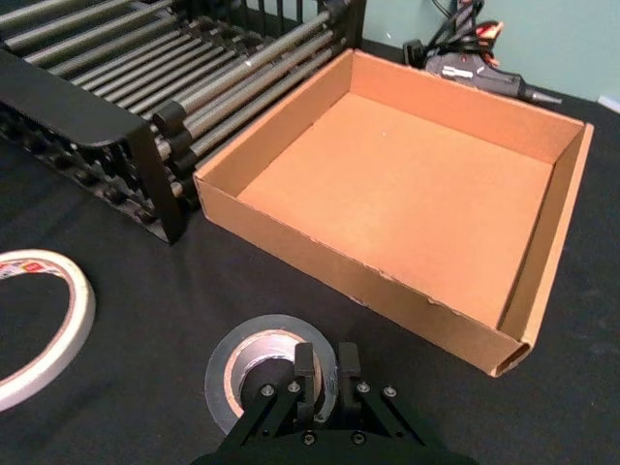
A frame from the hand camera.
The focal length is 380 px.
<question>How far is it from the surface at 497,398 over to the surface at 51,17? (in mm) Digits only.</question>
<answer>422</answer>
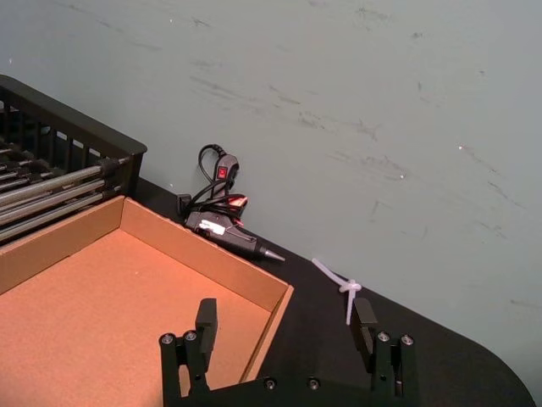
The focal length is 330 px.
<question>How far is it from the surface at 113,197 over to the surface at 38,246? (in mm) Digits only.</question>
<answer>94</answer>
